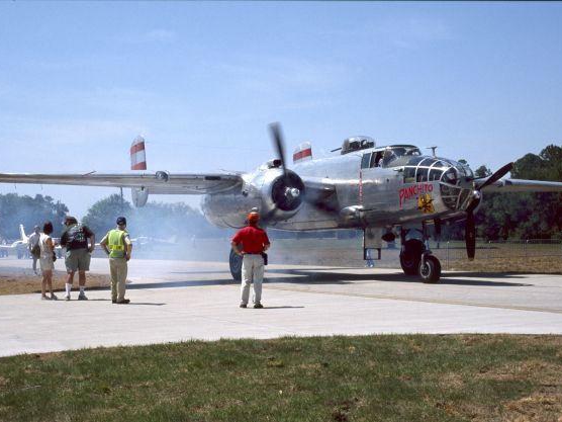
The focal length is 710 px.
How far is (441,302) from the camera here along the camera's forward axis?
643 inches

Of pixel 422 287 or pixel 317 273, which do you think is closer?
pixel 422 287

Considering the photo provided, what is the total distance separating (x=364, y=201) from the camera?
23863 millimetres

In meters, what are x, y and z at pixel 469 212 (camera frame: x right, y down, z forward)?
(5.78, 0.03, 21.74)

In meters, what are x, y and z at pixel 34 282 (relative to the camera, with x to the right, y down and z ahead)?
(-9.13, 2.66, 26.40)

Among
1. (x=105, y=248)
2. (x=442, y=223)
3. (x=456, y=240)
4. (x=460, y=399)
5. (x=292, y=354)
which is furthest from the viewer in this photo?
(x=456, y=240)

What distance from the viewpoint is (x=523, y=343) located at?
31.7 feet

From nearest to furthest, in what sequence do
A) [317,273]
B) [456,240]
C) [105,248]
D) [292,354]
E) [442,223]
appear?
[292,354]
[105,248]
[442,223]
[317,273]
[456,240]

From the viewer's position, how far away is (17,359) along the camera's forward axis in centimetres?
915

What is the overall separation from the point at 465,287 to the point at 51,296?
453 inches

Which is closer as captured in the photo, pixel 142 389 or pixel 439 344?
pixel 142 389

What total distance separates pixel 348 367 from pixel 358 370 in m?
0.17

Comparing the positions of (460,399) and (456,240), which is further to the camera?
(456,240)

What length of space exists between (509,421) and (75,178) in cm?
2033

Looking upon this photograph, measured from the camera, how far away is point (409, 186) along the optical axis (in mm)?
22217

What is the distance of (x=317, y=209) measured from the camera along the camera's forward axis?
25.2 m

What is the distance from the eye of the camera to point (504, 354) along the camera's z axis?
891 centimetres

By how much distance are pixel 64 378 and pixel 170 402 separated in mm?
1685

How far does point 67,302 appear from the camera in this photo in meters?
18.0

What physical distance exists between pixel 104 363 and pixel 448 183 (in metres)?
14.5

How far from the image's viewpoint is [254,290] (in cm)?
1575

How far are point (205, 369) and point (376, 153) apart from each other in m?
16.3

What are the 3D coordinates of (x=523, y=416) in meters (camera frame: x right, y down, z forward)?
(2.25, 1.91, 6.59)
